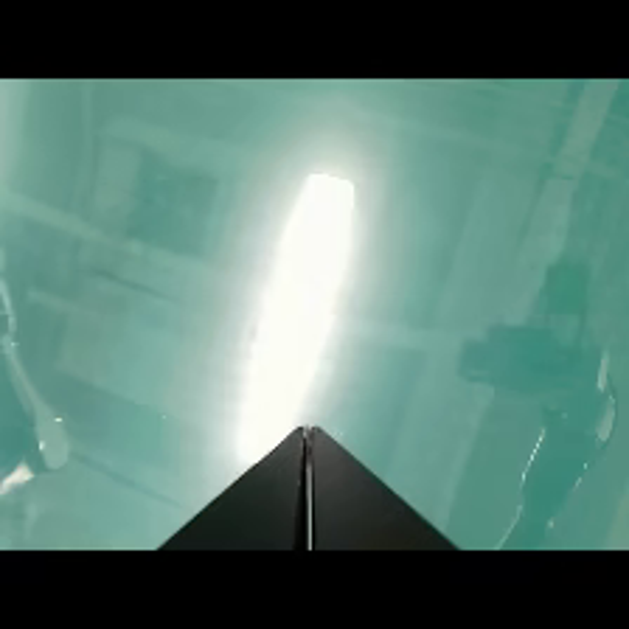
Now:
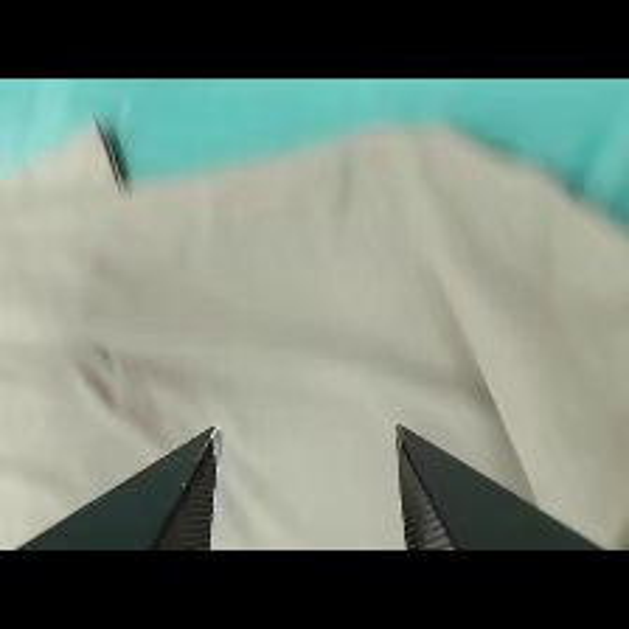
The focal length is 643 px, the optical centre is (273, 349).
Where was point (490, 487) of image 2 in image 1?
on the gripper
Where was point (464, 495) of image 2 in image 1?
on the gripper
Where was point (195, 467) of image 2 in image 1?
on the gripper
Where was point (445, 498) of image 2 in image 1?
on the gripper
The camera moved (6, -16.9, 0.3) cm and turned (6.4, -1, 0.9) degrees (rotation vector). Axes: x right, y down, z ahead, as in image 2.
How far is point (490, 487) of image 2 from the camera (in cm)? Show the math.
Match in image 1: it moves with the camera, so can't triangulate
Estimated depth: about 12.8 cm
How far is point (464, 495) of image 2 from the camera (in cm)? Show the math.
Match in image 1: it moves with the camera, so can't triangulate
Estimated depth: about 12.4 cm
